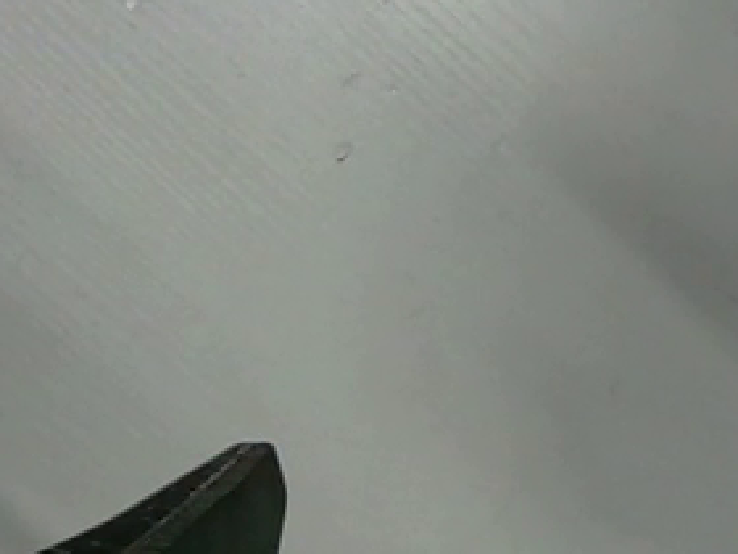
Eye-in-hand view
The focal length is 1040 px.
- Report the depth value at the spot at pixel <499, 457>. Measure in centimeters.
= 25.2
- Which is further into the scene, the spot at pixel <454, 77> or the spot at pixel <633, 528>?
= spot at pixel <633, 528>
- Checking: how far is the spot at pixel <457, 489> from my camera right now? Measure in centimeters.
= 26.0
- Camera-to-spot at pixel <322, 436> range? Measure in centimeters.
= 26.6
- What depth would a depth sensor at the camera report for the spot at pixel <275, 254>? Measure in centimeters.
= 24.5
